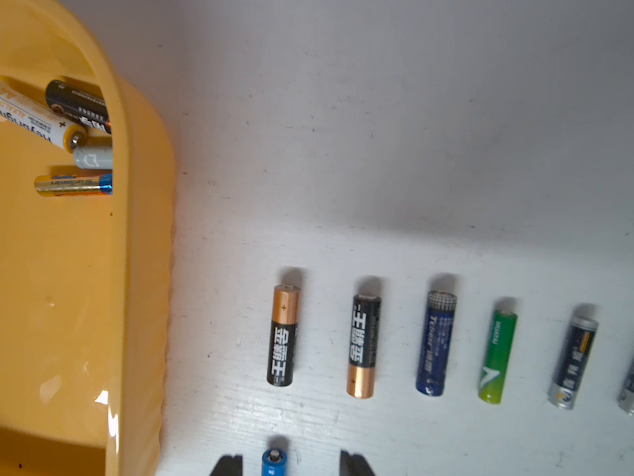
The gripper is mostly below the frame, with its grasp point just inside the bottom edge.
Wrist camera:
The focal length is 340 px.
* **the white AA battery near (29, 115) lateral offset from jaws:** Left: 13cm.
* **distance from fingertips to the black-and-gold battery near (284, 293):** 8cm.
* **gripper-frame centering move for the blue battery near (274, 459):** Left: 1cm, then down: 8cm.
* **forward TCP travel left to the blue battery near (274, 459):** 6cm.
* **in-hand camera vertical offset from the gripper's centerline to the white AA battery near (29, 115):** Up: 8cm.
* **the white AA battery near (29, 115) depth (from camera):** 17cm.
